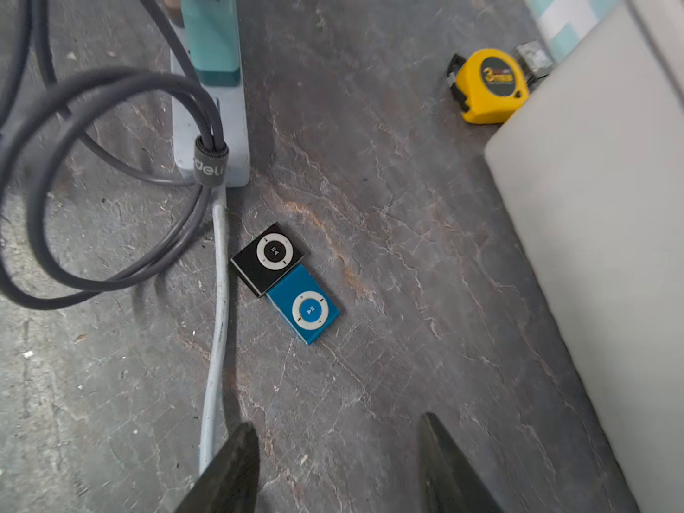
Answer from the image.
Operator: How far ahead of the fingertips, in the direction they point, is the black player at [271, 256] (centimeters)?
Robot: 11.7 cm.
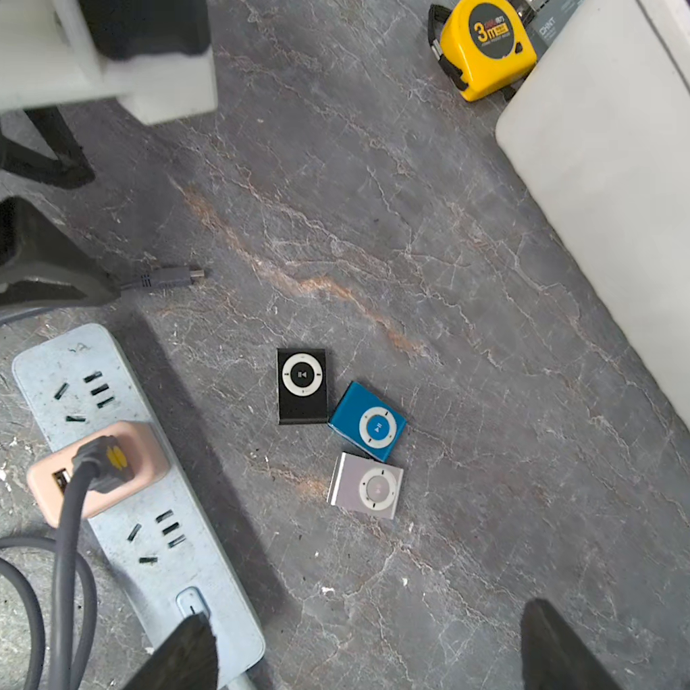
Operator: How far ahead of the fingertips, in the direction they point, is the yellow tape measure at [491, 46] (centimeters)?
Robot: 29.9 cm.
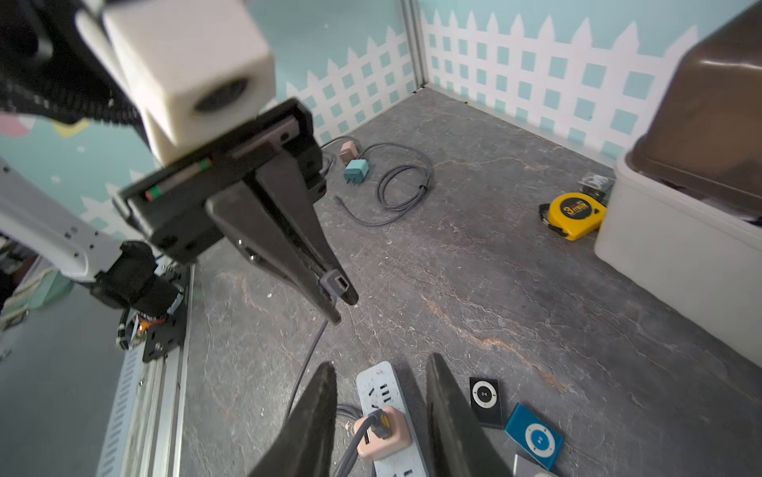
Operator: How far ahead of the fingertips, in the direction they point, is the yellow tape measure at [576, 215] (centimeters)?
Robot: 25.3 cm.
